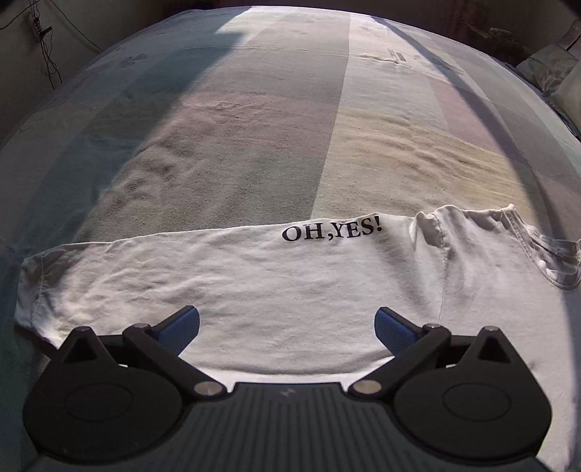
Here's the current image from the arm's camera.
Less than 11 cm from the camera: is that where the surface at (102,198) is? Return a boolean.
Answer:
false
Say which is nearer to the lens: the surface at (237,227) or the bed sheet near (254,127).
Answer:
the surface at (237,227)
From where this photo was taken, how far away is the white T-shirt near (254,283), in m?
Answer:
about 0.206 m
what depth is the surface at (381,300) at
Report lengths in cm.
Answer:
about 20.2 cm
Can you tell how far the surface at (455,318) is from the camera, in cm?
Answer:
about 19.4 cm
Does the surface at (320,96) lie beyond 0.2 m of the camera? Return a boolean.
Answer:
true
